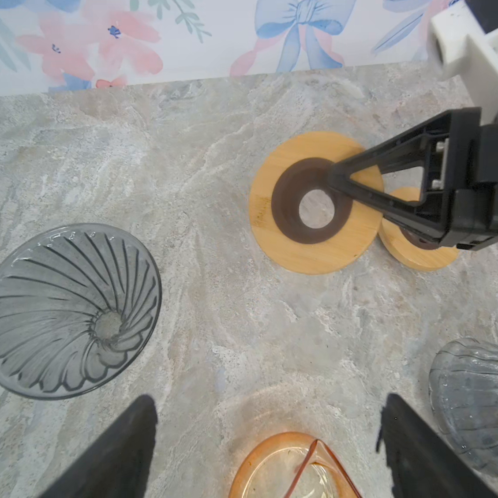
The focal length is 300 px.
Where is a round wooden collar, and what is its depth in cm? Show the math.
Pixel: (313, 250)
Edges: (294, 137), (330, 272)
Size in pixels = √((330 - 294)² + (272 - 137)²) = 140 px
Actual size ≈ 9.8 cm
Depth = focal length · actual size / size in pixels = 300 · 9.8 / 140 = 21.0 cm
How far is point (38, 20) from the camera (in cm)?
31.1
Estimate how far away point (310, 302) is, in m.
0.314
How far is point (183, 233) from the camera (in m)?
0.320
